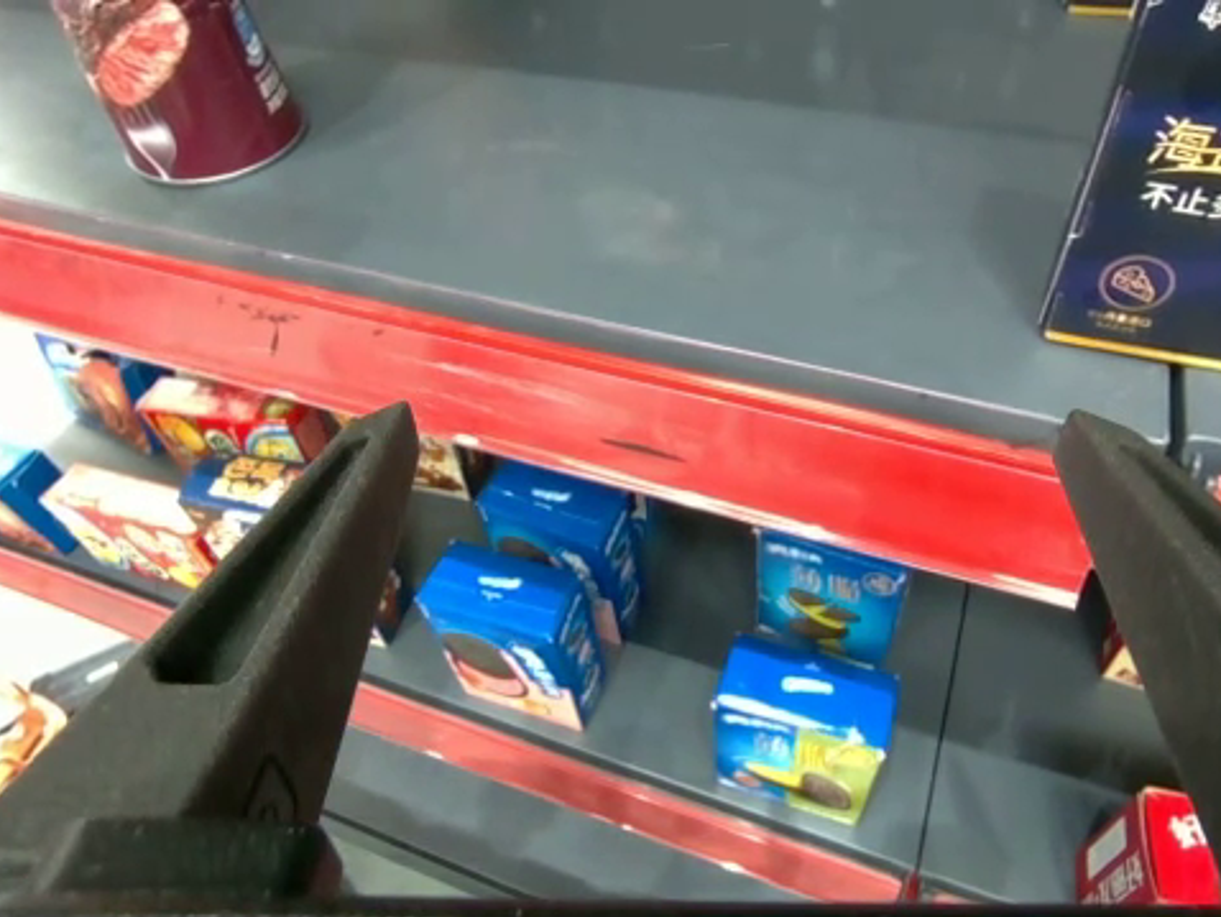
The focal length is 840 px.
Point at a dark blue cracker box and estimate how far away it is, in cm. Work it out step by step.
Position in the image: (803, 706)
Opposite edges: (713, 705), (885, 753)
Apparent size = √((885 − 713)² + (753 − 705)²) = 179 px
Real size ≈ 10.1 cm
Depth = focal length × real size ÷ apparent size = 840 × 10.1 ÷ 179 = 47.4 cm
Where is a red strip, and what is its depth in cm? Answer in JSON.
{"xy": [701, 831], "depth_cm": 59.9}
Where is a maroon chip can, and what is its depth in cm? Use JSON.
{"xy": [180, 62], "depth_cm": 28.8}
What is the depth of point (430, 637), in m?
0.664
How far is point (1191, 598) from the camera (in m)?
0.089
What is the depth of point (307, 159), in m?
0.331
